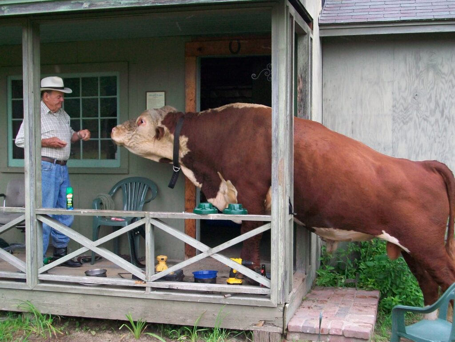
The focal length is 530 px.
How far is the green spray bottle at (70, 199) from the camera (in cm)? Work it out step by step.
Opposite edges: (69, 186), (69, 209)
Real size across the line of sight ≈ 23.5 cm
Size in pixels = 209 − 186 = 23 px
Depth = focal length × real size / size in pixels = 530 × 23.5 / 23 = 541.5 cm
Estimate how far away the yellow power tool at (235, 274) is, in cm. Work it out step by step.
Opposite edges: (240, 258), (235, 284)
Real size across the line of sight ≈ 24.4 cm
Size in pixels = √((240 − 235)² + (284 − 258)²) = 26 px
Depth = focal length × real size / size in pixels = 530 × 24.4 / 26 = 497.4 cm
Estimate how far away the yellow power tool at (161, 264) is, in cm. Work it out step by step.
Opposite edges: (161, 254), (161, 271)
Real size across the line of sight ≈ 15.9 cm
Size in pixels = 271 − 254 = 17 px
Depth = focal length × real size / size in pixels = 530 × 15.9 / 17 = 495.7 cm
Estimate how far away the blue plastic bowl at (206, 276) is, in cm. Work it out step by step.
Opposite edges: (193, 276), (217, 276)
Real size across the line of sight ≈ 21.8 cm
Size in pixels = 217 − 193 = 24 px
Depth = focal length × real size / size in pixels = 530 × 21.8 / 24 = 481.4 cm
